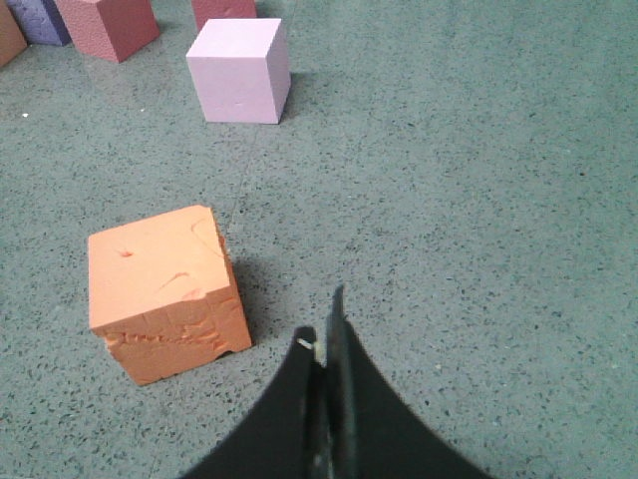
Question: What's nearer the camera in this picture, pixel 505,336 or pixel 540,147?
Answer: pixel 505,336

Question: Measure how far pixel 305,353 and pixel 508,243 are from each other. Report lengths in centimeters.
Answer: 24.1

Question: what depth is pixel 616,40 at
Report lengths in centimeters.
Answer: 45.0

